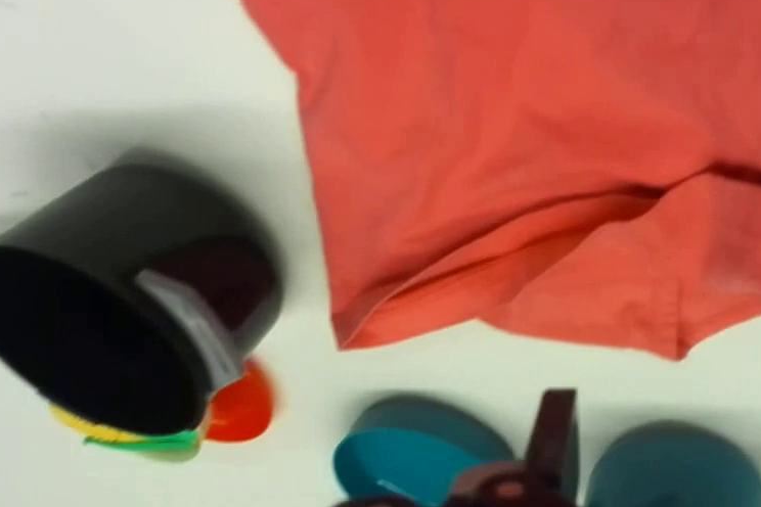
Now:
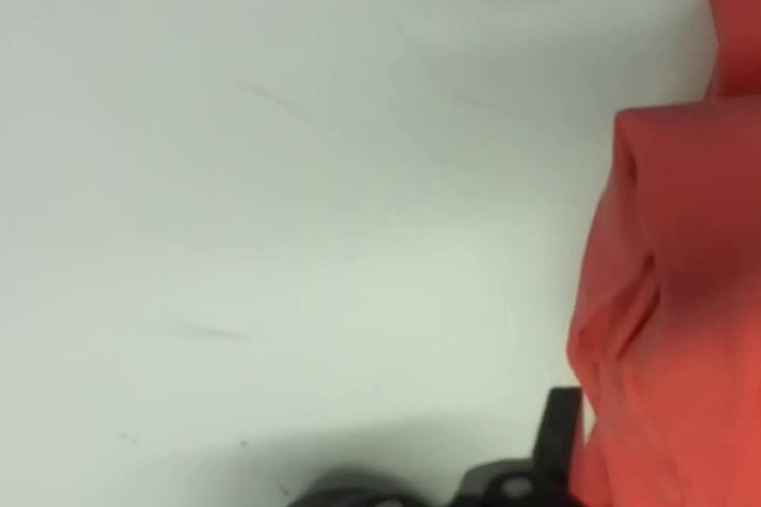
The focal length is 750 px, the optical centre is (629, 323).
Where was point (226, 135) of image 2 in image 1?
out of view
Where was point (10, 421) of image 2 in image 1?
out of view
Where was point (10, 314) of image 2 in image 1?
out of view
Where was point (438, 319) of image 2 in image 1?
[199, 7]
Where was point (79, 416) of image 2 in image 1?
out of view
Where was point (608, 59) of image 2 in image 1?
out of view
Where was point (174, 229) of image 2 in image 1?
out of view
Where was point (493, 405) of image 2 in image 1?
[266, 99]
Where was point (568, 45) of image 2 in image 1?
out of view
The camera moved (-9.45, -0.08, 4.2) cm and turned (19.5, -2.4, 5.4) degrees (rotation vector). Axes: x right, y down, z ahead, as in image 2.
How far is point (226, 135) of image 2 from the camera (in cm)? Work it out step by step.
Match in image 1: out of view, so can't triangulate
Estimated depth ≈ 28.0 cm
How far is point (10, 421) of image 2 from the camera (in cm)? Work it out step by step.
Match in image 1: out of view, so can't triangulate
Estimated depth ≈ 35.0 cm
